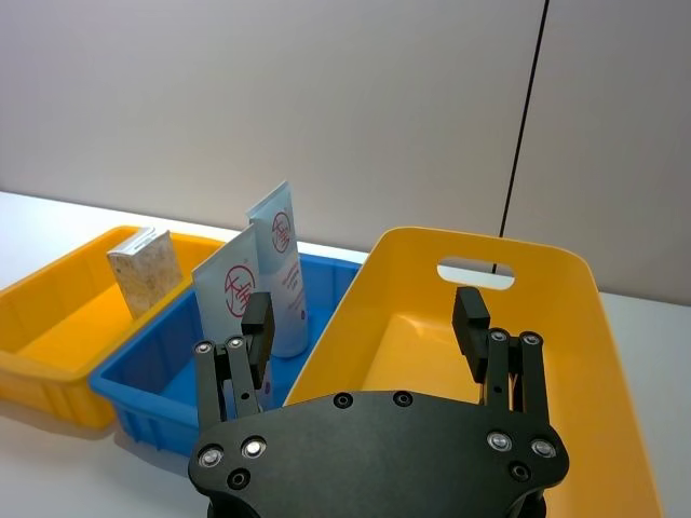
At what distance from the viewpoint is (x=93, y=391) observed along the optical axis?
0.323m

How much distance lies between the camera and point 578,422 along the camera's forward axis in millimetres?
304

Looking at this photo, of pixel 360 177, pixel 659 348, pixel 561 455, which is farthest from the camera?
pixel 360 177

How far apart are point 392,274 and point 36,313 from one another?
0.387 meters

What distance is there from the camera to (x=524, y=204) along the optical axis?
512mm

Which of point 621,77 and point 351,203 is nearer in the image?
point 621,77

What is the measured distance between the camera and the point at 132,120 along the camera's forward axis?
639 millimetres

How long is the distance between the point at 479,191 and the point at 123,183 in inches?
22.81

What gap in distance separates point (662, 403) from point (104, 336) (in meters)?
0.570

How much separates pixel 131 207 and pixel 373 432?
75.0cm

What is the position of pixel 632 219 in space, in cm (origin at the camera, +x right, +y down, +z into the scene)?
(32.6, -4.3, 48.1)

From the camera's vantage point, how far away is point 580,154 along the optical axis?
1.514 ft

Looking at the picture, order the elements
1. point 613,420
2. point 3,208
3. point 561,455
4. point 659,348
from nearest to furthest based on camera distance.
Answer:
point 561,455 < point 613,420 < point 659,348 < point 3,208

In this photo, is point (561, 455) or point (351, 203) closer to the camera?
point (561, 455)

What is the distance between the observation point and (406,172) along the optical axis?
21.28 inches

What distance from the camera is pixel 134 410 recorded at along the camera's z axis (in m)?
0.308

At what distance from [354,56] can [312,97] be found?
74 mm

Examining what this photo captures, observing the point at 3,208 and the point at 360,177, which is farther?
the point at 3,208

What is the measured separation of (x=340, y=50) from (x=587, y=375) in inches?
16.27

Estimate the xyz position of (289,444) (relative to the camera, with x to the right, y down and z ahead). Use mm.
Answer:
(-15, 49, 111)

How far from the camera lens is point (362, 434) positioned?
113mm

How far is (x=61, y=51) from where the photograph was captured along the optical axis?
0.615 metres

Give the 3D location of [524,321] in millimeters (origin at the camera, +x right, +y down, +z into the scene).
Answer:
(180, 65, 432)
